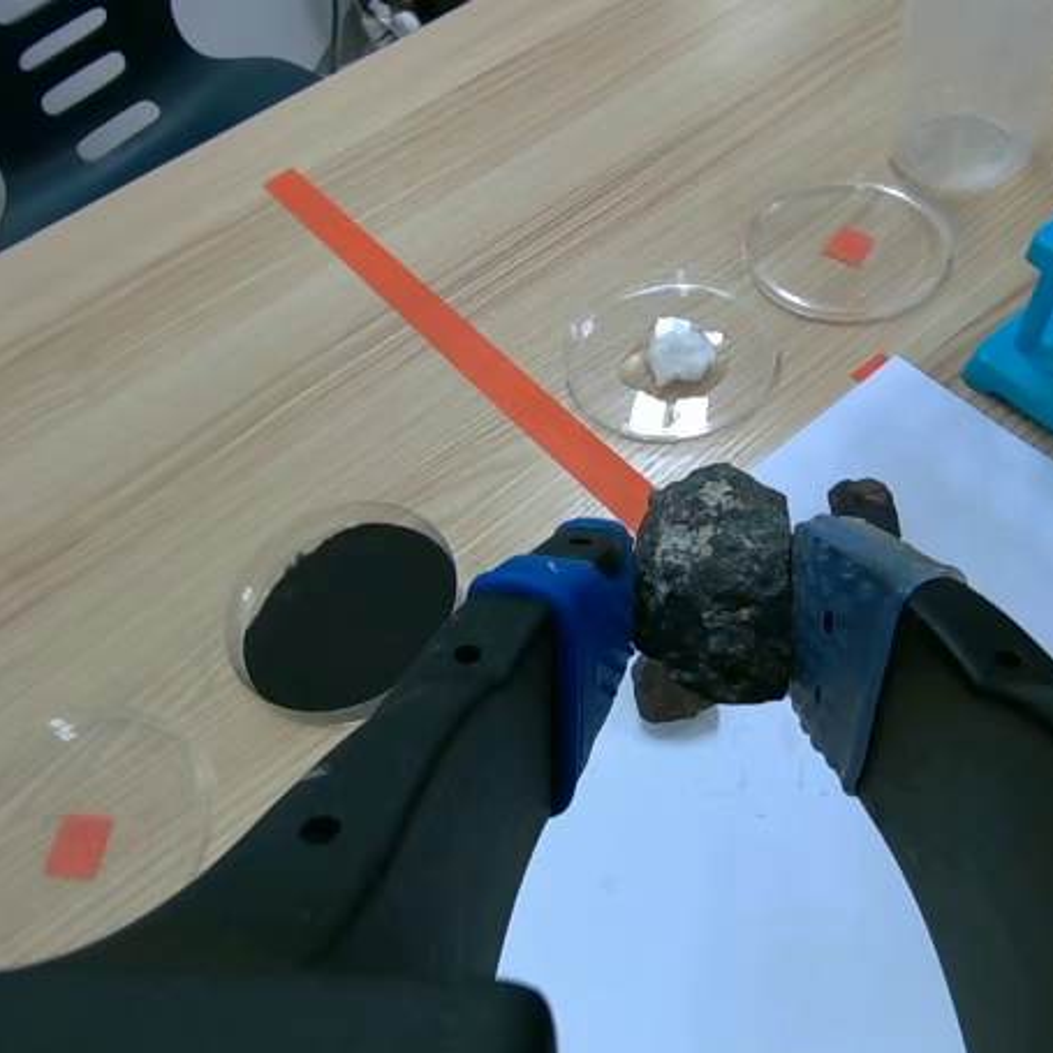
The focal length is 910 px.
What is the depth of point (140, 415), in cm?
40.9
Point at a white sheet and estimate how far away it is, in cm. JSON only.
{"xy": [720, 936], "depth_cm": 27.1}
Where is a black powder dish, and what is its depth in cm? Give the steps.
Position in the image: (350, 602)
Endpoints: (264, 700), (416, 516)
Span in the image = sqrt((416 - 264)^2 + (700 - 516)^2) = 239 px
Real span: about 9.0 cm
Distance from the camera = focal length * real span / span in the image = 910 * 9.0 / 239 = 34.3 cm
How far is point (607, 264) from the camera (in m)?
0.431
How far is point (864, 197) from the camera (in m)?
0.437
